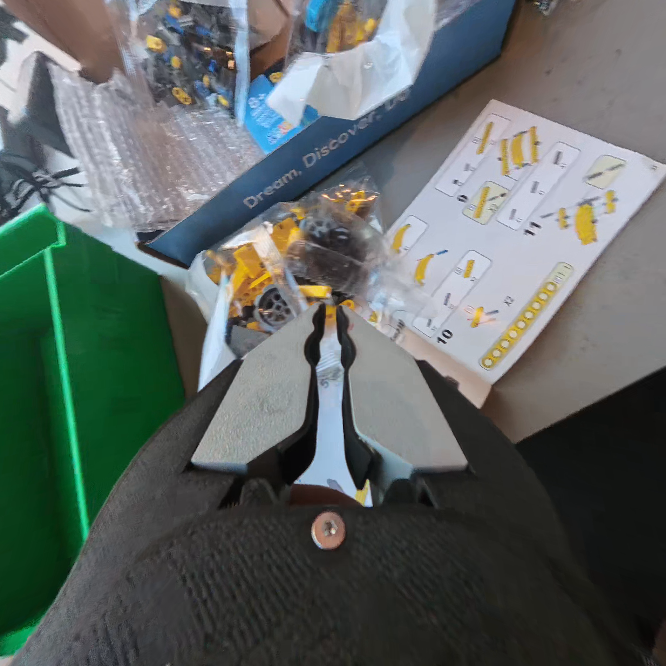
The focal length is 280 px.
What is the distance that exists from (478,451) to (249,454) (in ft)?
0.178

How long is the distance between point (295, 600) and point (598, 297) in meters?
0.241

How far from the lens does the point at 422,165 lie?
230mm

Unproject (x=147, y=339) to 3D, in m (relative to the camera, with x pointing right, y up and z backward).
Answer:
(-0.160, -0.006, -0.242)

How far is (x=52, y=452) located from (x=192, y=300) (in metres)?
0.226

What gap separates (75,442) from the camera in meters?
0.159

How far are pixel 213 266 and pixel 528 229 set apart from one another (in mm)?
227

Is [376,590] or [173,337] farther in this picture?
[173,337]

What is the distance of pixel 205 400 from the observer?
80 millimetres

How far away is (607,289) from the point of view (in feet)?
0.612

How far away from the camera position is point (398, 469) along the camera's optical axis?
2.53 inches

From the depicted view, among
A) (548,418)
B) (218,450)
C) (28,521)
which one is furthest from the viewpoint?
(28,521)

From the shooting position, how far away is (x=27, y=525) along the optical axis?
268mm

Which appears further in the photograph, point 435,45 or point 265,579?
point 435,45

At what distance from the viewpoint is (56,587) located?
27.0 cm

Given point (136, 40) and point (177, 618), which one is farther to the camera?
point (136, 40)

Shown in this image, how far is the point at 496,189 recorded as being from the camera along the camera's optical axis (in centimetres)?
21.1

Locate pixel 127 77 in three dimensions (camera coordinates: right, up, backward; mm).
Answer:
(-198, 245, -271)

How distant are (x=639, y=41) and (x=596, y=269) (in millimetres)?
167

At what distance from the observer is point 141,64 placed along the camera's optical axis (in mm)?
262

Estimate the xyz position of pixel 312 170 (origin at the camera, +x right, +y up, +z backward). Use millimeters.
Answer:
(-17, 134, -232)

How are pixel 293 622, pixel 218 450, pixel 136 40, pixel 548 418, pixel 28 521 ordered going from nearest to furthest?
pixel 293 622 → pixel 218 450 → pixel 548 418 → pixel 136 40 → pixel 28 521

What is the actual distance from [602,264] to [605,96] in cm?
12.3
